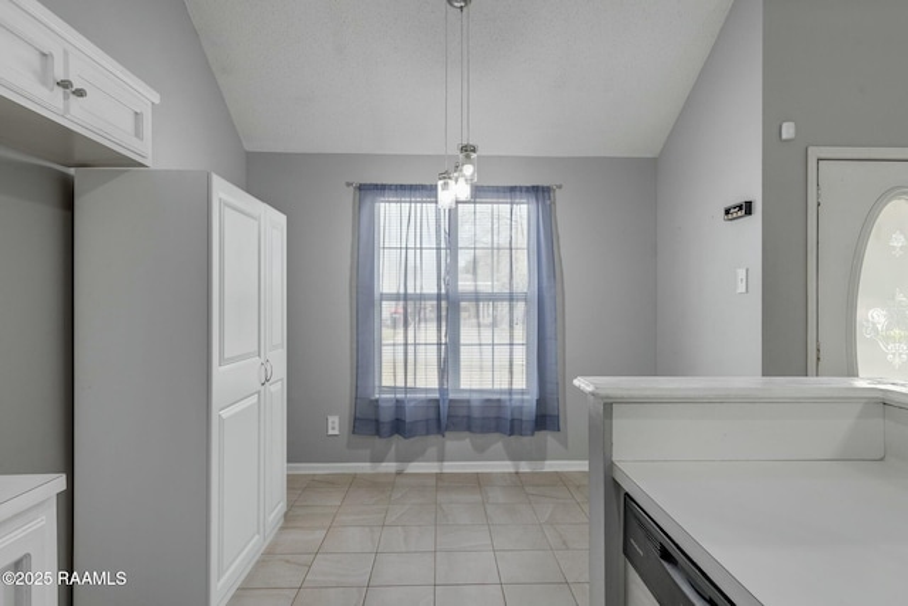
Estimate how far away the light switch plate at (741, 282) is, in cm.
271.9
